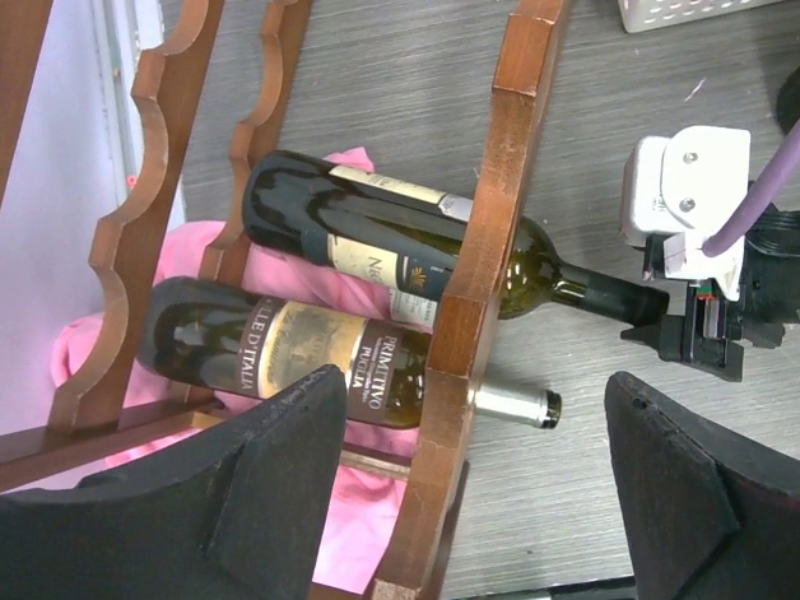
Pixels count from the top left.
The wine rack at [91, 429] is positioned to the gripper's left.
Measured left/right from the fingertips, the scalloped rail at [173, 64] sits 171 millimeters to the left.
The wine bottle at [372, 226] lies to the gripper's left.
